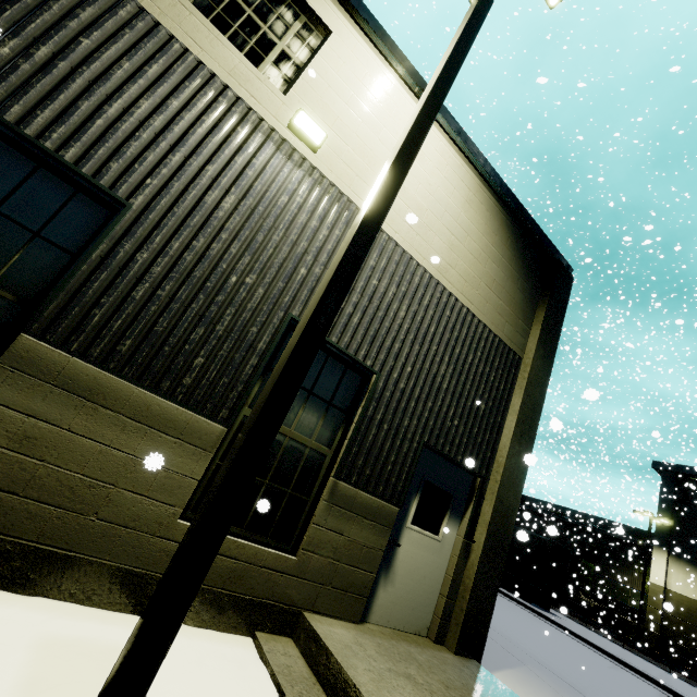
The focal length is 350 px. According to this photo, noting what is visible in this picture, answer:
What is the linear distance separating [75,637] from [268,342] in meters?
2.98

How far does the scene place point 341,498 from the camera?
454 cm

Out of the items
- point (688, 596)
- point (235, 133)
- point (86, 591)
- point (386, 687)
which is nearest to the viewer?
point (86, 591)

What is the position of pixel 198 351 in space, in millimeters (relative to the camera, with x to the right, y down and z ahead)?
(-1616, 29, 3762)

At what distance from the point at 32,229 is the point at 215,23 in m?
3.34

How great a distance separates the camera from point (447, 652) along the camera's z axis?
16.5ft

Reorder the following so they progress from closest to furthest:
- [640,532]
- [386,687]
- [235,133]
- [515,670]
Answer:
[386,687], [235,133], [515,670], [640,532]

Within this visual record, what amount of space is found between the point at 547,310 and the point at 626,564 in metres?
41.4

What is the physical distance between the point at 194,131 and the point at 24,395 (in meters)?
3.17

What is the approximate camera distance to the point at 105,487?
3.25m

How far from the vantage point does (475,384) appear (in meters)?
6.08

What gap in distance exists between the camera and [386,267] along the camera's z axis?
17.1ft

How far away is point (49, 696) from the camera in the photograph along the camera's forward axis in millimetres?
2166

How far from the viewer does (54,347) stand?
10.1ft

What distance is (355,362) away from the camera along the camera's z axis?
4.85 metres

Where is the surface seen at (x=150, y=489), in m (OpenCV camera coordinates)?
(-1.95, 1.39, 3.43)

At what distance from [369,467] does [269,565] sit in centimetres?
167

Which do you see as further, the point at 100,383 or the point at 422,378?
the point at 422,378

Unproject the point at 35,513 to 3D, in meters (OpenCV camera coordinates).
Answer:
(-2.68, 1.41, 2.98)

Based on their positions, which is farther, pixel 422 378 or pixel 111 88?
pixel 422 378

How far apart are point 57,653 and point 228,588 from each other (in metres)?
1.53

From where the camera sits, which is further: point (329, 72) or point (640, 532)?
point (640, 532)

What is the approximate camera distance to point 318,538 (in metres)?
4.32
